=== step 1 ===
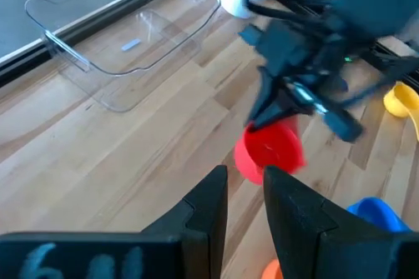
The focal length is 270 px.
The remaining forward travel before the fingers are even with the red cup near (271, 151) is 19.7cm.
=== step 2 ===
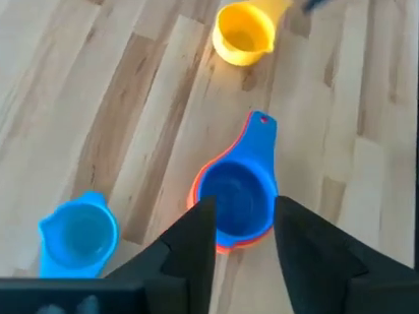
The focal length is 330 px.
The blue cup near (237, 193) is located 21.2cm from the end effector's fingertips.
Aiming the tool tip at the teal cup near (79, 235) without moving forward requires 14.0cm to the left and 11.9cm down.
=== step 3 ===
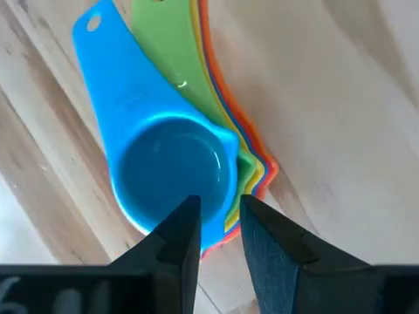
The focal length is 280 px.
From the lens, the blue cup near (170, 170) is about 14.5cm away.
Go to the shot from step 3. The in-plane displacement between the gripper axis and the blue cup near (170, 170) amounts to 2.4cm to the left and 0.1cm up.
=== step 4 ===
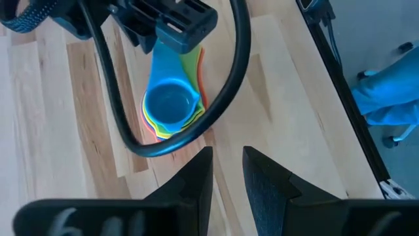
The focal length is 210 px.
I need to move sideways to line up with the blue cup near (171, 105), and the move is 6.0cm to the left.
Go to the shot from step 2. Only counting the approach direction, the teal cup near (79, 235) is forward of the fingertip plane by 16.4cm.
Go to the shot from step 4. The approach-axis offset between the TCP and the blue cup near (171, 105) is 16.3cm.
